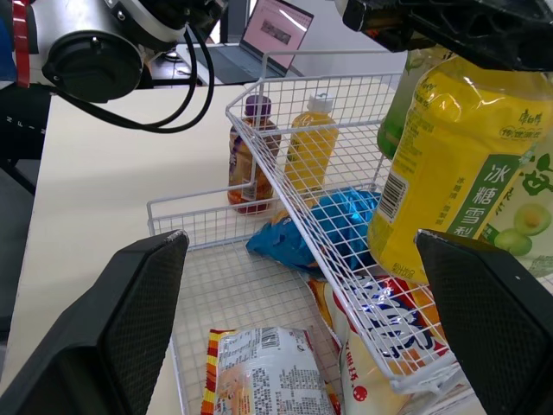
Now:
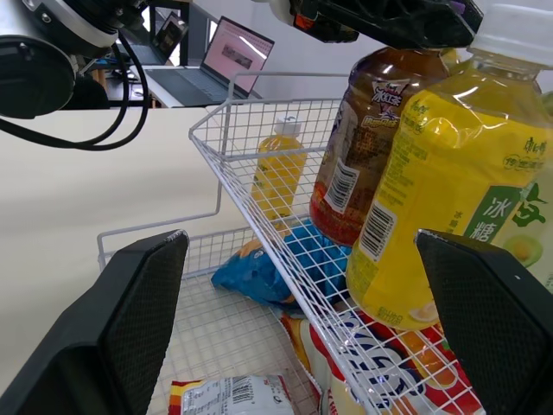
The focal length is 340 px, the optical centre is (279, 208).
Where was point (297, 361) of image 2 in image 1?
[321, 319]
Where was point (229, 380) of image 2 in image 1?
[259, 330]
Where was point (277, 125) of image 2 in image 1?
[310, 102]
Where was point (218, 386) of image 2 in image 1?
[249, 334]
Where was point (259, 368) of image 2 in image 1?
[287, 324]
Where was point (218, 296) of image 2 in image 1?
[251, 260]
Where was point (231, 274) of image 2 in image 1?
[263, 240]
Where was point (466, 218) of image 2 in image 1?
[468, 183]
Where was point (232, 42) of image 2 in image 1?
[271, 17]
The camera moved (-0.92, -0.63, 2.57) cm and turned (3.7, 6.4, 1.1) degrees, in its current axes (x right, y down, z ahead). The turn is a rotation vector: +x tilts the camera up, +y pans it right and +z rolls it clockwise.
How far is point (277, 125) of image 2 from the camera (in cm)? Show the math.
In image 1: (310, 102)
Lens distortion: small
With the camera's turn undone = (310, 102) rotated by (-3.7, -6.4, -1.1) degrees = (270, 126)
Shift in x = 270 - 277 = -7 px, too small to triangulate
Depth by eye ≈ 38.8 cm
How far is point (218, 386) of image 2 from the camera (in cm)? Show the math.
In image 1: (249, 334)
Lens distortion: small
With the camera's turn undone = (249, 334) rotated by (-3.7, -6.4, -1.1) degrees = (212, 363)
Shift in y = 363 - 386 = -23 px
Pixels from centre = 363 - 208 = 155 px
Depth = (focal length × move down - pixels from centre × move ahead) / shift = (340 × (-0.63) - 155 × 2.57) / (-23) = (-214.2 - 398.35) / (-23) = -612.55 / (-23) = 26.6 cm
